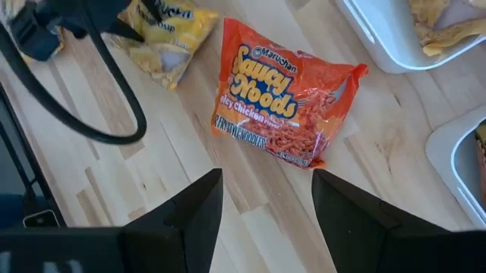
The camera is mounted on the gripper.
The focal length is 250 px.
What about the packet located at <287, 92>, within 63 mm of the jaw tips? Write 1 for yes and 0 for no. 0
